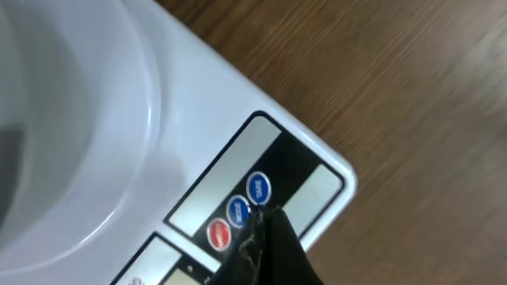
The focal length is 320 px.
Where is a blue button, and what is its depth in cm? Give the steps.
Location: (236, 211)
Endpoints: (238, 195), (238, 227)
Span in pixels = 227 - 195 = 32 px
Physical span ≈ 1.5 cm
Depth = focal length * physical span / span in pixels = 320 * 1.5 / 32 = 15.0 cm
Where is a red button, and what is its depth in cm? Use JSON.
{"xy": [220, 232], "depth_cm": 14.7}
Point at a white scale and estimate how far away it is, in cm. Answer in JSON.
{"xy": [216, 103], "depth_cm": 14.1}
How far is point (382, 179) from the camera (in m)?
0.163
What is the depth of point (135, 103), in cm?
13.0
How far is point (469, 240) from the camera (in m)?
0.163
